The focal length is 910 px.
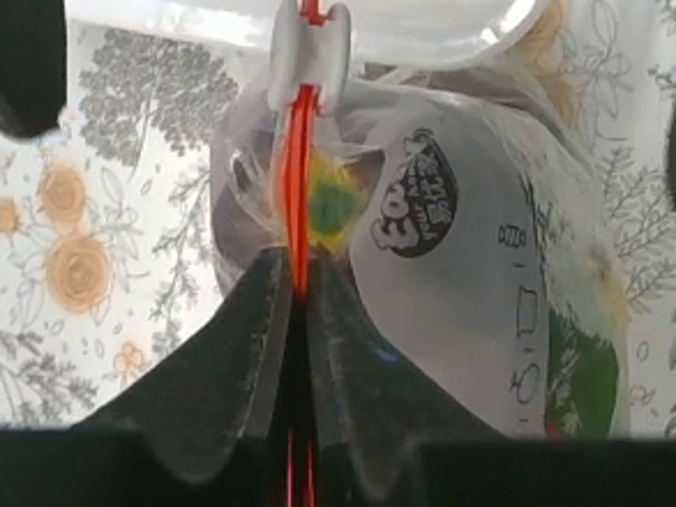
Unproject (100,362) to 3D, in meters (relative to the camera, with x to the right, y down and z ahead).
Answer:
(-0.120, 0.054, 0.457)

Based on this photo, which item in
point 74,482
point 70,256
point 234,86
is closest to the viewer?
point 74,482

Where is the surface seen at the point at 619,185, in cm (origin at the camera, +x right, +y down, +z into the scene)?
(11.3, -2.8, 36.8)

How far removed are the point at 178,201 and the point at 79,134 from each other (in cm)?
6.8

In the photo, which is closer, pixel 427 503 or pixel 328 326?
pixel 427 503

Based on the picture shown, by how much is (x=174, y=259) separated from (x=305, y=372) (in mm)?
348

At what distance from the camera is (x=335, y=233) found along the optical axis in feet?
0.524

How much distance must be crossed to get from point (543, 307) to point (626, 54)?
0.723ft

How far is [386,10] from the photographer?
398mm

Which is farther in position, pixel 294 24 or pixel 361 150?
pixel 361 150

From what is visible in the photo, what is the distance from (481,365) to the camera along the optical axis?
0.174 m

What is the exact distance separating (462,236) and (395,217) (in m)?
0.014

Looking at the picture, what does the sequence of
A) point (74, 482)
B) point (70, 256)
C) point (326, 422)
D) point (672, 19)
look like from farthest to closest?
1. point (70, 256)
2. point (672, 19)
3. point (326, 422)
4. point (74, 482)

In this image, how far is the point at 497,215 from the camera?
173 mm

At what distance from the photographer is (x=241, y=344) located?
0.335 feet

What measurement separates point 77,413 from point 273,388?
400 millimetres

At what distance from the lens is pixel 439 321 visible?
0.557 feet

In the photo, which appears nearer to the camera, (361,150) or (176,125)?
(361,150)

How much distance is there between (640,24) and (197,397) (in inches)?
12.79

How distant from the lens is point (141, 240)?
1.466ft

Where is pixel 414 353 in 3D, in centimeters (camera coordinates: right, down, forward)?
(1.4, 1.8, 16.9)

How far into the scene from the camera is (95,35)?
0.452m

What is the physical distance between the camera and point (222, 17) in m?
0.312
